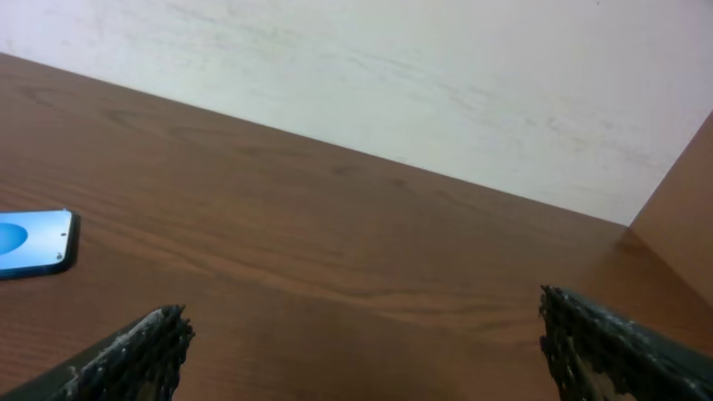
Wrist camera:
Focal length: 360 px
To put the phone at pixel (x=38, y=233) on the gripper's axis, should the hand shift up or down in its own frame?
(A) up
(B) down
B
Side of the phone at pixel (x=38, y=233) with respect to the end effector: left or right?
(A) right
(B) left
B
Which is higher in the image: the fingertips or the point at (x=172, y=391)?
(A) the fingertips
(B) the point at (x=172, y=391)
A
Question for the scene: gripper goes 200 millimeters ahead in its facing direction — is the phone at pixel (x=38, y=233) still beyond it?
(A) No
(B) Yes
A
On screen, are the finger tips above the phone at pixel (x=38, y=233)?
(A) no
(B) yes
A
